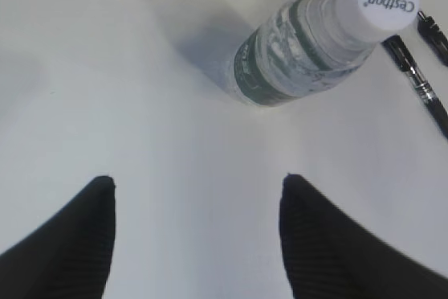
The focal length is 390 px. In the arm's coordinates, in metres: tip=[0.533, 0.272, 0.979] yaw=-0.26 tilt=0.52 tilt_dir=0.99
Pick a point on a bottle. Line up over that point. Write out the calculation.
Bottle: pixel (323, 34)
Where the gripper would land: (150, 170)
Gap right in the image ≈ 0.073 m
Gap up in the image ≈ 0.073 m
Image right, in the arm's axes = (cos(yaw), sin(yaw)) = (cos(-0.26), sin(-0.26)) = (0.966, -0.257)
Image up, in the arm's axes = (-sin(yaw), cos(yaw)) = (0.257, 0.966)
Move = gap right * image right + gap up * image up = 0.073 * (0.966, -0.257) + 0.073 * (0.257, 0.966) = (0.089, 0.052) m
Goal = tip + move = (0.533, 0.272) + (0.089, 0.052) = (0.622, 0.324) m
Distance to move = sqrt(0.089^2 + 0.052^2) = 0.103 m
Lined up before moving (within 0.02 m)? 0.103 >= 0.02, so no
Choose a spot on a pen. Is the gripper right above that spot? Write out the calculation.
Pen: pixel (395, 46)
Where the gripper would land: (150, 170)
Gap right in the image ≈ 0.217 m
Gap up in the image ≈ 0.111 m
Image right, in the arm's axes = (cos(yaw), sin(yaw)) = (cos(-0.26), sin(-0.26)) = (0.966, -0.257)
Image up, in the arm's axes = (-sin(yaw), cos(yaw)) = (0.257, 0.966)
Move = gap right * image right + gap up * image up = 0.217 * (0.966, -0.257) + 0.111 * (0.257, 0.966) = (0.238, 0.051) m
Goal = tip + move = (0.533, 0.272) + (0.238, 0.051) = (0.771, 0.323) m
Distance to move = sqrt(0.238^2 + 0.051^2) = 0.243 m
Lined up (within 0.02 m)? 0.243 >= 0.02, so no
